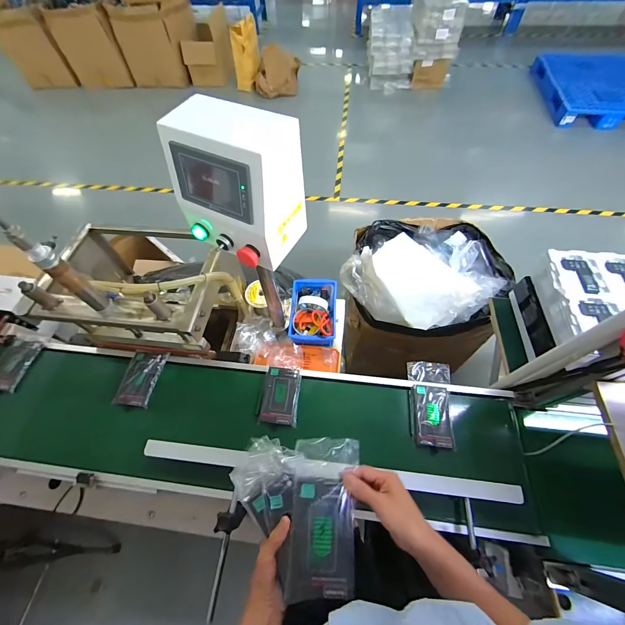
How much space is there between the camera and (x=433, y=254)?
1127mm

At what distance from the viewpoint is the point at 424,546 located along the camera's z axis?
373mm

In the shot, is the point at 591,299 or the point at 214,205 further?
the point at 591,299

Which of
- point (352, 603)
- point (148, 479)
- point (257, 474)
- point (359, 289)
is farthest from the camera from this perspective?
point (359, 289)

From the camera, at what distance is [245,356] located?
0.784m

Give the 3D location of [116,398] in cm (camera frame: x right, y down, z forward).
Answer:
(-46.9, 20.5, 71.2)

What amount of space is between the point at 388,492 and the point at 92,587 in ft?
4.614

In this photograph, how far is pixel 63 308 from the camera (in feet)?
2.122

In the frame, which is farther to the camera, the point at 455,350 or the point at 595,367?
the point at 455,350

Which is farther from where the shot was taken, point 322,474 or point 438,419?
point 438,419

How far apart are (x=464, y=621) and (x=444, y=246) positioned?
120.3 centimetres

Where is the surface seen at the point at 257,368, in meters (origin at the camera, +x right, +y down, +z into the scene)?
(-0.140, 0.141, 0.750)

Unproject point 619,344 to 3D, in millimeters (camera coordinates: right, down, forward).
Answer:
(519, 54, 504)

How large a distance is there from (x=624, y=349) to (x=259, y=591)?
672 mm

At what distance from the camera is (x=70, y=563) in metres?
1.099

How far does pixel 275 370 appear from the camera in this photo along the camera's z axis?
0.745 m

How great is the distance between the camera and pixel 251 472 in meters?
0.480

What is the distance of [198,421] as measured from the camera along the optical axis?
2.496ft

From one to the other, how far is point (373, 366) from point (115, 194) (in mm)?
2398

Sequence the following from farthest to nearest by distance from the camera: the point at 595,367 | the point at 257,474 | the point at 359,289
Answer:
the point at 359,289 → the point at 595,367 → the point at 257,474

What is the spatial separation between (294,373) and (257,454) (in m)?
0.261

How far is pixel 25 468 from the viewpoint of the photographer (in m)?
0.660

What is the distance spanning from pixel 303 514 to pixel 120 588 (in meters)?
1.294
